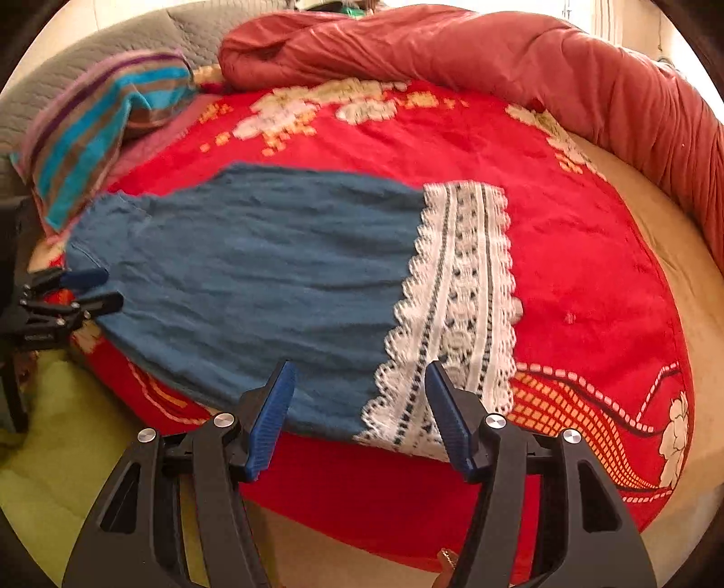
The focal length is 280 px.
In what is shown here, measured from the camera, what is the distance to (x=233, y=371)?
0.14 m

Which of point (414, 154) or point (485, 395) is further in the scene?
point (414, 154)

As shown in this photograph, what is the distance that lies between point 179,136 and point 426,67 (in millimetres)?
630

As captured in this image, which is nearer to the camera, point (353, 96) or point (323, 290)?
point (323, 290)

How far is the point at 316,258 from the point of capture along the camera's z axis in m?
0.19

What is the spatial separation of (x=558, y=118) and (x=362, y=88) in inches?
17.02

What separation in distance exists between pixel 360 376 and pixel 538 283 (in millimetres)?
134

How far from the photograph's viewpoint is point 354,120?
374mm

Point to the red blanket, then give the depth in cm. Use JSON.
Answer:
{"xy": [588, 253], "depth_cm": 17.3}

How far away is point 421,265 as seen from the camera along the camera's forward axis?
17.2 centimetres

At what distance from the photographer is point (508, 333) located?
132mm

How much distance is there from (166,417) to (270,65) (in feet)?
2.88

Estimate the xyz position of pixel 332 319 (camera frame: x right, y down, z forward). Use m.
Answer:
(-0.015, 0.012, 0.155)

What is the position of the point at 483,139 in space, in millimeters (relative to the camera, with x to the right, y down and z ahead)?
(172, -218, 313)

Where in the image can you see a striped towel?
[91,136]

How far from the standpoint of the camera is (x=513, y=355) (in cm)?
13.9

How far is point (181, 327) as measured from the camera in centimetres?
16.2

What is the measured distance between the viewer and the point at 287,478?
0.395 ft

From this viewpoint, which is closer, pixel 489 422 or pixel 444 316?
pixel 489 422
